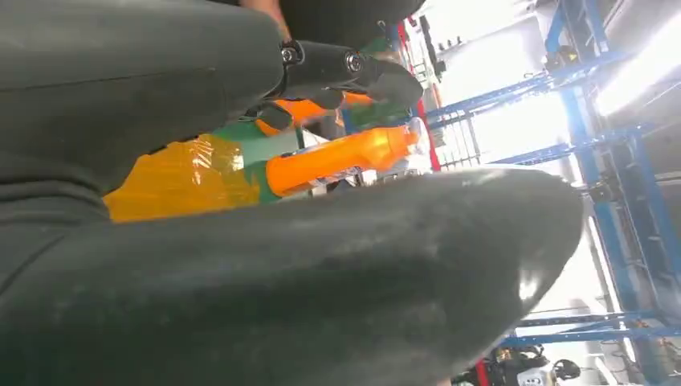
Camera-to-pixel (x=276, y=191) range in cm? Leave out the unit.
62.0
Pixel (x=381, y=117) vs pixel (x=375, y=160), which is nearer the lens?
pixel (x=375, y=160)
